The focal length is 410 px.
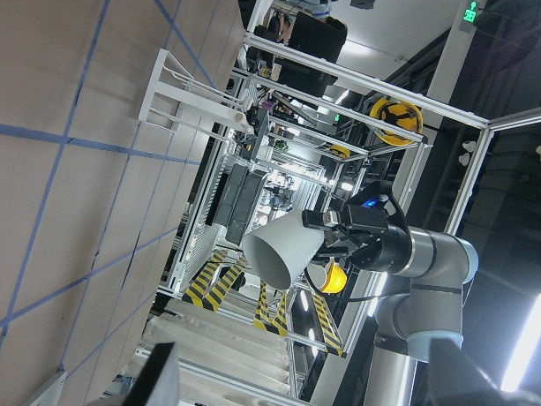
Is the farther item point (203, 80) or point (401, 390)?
point (203, 80)

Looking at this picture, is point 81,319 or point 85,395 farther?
point 85,395

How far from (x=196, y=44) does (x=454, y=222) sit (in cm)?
105.4

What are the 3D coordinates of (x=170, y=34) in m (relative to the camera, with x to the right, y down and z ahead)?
(-0.179, -0.301, 0.732)

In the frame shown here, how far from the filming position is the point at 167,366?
129mm

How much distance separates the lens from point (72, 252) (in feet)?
2.122

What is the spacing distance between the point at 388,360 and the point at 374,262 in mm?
238

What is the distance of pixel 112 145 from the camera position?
653mm

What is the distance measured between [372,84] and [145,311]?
1.114 meters

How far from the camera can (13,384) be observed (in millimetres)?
604

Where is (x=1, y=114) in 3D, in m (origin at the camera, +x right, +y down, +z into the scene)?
(-0.250, -0.083, 0.379)

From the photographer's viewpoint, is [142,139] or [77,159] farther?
[142,139]

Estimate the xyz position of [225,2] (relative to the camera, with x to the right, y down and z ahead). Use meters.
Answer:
(-0.113, -0.506, 1.029)

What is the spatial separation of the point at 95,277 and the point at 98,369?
0.409m

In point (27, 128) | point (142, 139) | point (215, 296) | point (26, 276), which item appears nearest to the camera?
point (27, 128)

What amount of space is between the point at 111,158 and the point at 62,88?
0.706ft

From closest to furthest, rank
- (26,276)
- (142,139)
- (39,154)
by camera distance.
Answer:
(39,154) < (26,276) < (142,139)

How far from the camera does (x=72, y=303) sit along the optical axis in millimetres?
725

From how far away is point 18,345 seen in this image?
57.1 cm

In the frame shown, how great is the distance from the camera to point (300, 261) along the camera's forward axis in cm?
52.3

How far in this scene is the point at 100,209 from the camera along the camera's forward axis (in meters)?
0.696

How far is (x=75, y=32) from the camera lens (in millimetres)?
448
